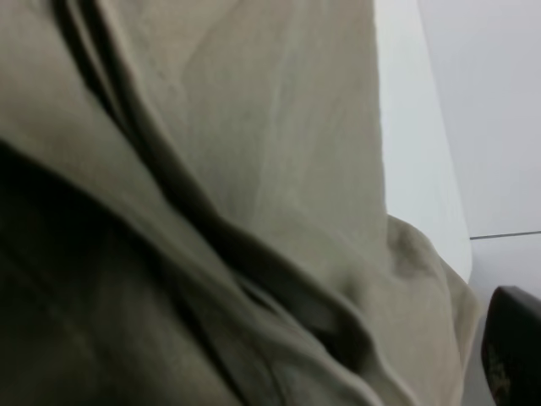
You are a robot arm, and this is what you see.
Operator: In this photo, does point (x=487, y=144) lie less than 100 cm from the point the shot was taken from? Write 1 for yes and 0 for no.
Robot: 1
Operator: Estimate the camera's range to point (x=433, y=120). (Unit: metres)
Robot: I'd estimate 0.559 m.
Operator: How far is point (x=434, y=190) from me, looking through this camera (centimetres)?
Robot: Looks like 53.2 cm.
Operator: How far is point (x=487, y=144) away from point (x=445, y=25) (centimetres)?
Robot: Estimated: 14.0 cm.
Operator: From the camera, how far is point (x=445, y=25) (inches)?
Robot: The camera is 21.9 in from point (x=445, y=25).
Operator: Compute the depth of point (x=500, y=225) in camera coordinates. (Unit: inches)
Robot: It's roughly 24.7 in from the lens.
